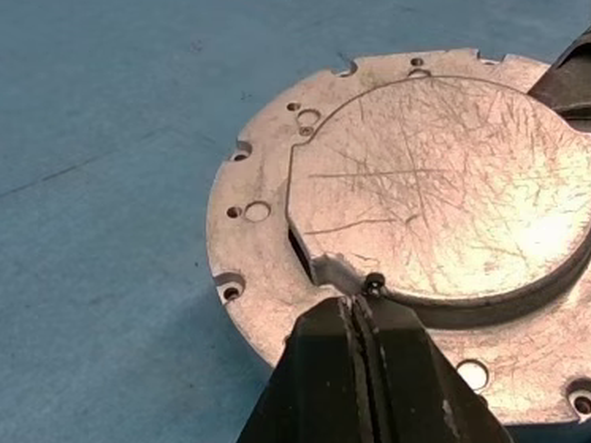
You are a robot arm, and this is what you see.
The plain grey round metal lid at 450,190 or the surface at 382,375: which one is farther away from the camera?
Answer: The plain grey round metal lid at 450,190 is the farther one.
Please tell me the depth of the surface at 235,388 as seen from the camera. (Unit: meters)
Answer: Somewhere near 0.139 meters.
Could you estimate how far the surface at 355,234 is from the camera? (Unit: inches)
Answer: Roughly 4.4 inches.
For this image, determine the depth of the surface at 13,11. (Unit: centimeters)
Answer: The depth is 28.1 centimeters.
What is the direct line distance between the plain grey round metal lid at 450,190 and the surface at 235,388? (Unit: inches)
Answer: ~2.6 inches
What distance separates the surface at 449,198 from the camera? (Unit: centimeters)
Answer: Around 11.6 centimeters.
